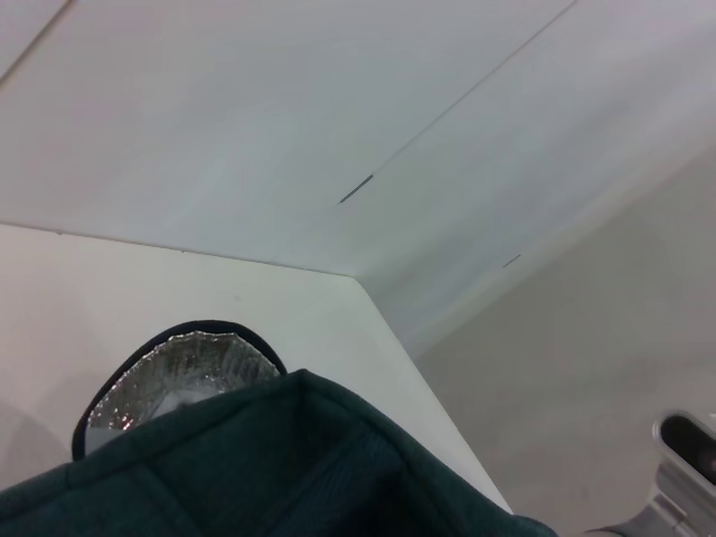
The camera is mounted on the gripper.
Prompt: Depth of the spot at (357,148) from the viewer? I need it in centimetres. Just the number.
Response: 60.3

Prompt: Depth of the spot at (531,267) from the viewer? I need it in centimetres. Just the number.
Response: 161.6

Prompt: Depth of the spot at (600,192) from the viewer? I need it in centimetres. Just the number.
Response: 130.0

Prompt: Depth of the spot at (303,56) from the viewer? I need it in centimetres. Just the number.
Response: 45.2

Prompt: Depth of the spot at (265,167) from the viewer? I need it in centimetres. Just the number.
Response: 54.5

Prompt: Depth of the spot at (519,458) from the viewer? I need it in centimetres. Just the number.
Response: 171.8

